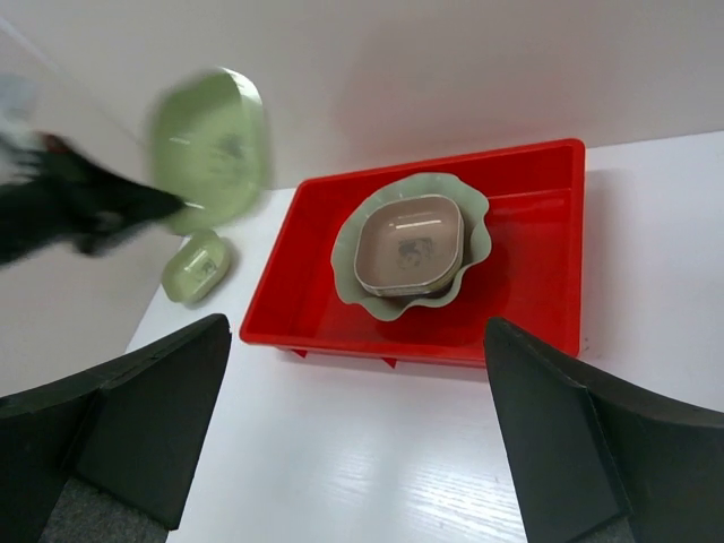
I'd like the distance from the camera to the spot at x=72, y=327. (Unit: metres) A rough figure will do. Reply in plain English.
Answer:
The spot at x=72, y=327 lies at roughly 0.78 metres from the camera.
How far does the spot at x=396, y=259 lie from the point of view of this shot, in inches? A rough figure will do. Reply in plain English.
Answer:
The spot at x=396, y=259 has a depth from the camera of 24 inches.
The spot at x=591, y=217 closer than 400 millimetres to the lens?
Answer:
no
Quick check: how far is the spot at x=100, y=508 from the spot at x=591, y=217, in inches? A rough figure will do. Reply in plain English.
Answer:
Measured point to point, the spot at x=100, y=508 and the spot at x=591, y=217 are 23 inches apart.
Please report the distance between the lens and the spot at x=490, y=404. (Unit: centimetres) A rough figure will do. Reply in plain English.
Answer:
The camera sees the spot at x=490, y=404 at a depth of 49 centimetres.
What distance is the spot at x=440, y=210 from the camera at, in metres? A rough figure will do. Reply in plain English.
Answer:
The spot at x=440, y=210 sits 0.60 metres from the camera.
